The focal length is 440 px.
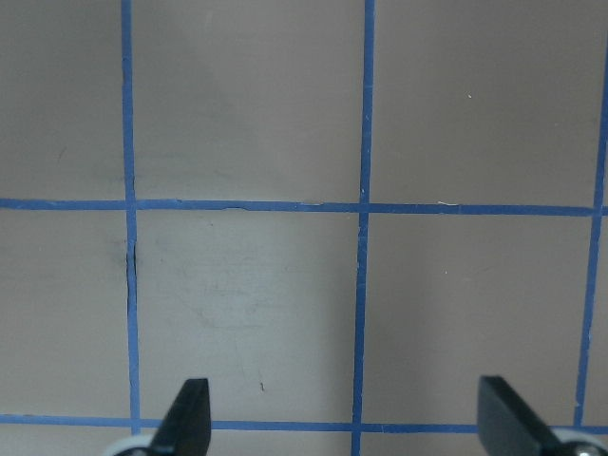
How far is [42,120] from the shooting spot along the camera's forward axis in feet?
1.466

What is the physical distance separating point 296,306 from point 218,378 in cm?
11.7

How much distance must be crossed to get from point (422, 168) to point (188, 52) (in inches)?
10.36

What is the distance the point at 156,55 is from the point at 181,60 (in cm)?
2.6

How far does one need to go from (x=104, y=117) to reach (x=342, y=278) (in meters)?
0.294

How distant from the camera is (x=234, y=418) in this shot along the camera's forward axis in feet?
1.569

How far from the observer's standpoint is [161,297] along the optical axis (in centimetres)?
46.5

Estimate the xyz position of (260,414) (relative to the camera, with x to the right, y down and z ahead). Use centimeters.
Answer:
(-5.1, 20.4, 47.8)

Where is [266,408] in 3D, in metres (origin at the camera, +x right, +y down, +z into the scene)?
(-0.045, 0.196, 0.477)

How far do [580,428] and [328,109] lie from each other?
0.439 meters

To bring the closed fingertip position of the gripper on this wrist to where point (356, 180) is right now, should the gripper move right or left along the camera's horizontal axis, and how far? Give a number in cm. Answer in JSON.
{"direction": "right", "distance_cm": 3.8}

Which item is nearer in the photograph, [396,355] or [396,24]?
[396,24]

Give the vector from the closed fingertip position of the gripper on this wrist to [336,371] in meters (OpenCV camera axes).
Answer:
(0.019, 0.097, 0.312)

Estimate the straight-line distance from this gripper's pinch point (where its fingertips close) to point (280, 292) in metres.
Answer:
0.306

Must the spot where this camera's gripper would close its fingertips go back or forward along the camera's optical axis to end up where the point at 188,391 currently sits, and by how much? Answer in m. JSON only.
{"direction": "back", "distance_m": 0.026}

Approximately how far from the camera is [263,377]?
473 millimetres

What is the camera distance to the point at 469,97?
0.443m

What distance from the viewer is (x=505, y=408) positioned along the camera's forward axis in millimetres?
124

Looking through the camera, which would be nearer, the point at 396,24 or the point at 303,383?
the point at 396,24

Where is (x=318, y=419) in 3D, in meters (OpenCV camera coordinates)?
(0.012, 0.209, 0.478)

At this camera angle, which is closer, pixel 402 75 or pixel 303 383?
pixel 402 75

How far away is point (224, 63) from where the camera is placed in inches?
17.35

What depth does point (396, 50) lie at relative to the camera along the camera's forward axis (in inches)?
17.27

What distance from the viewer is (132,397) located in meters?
0.476

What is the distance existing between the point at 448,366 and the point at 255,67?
371 mm
